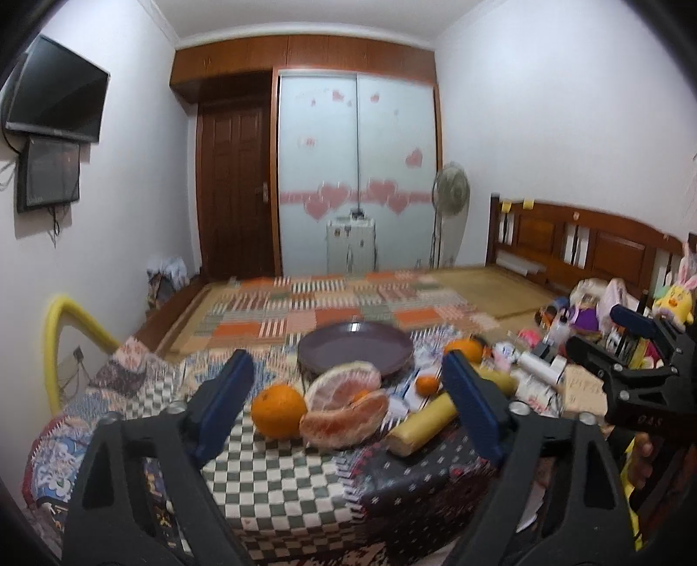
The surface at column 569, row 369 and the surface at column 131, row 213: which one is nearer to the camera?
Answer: the surface at column 569, row 369
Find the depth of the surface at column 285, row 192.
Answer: around 2.13 m
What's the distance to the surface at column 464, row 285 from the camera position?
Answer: around 1.34 m
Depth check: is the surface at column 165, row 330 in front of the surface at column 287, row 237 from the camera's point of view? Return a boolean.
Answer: true
